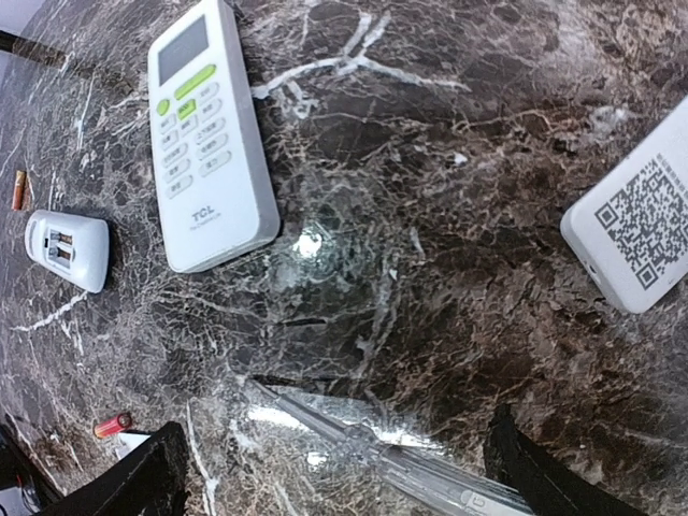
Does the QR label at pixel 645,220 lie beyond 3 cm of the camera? Yes
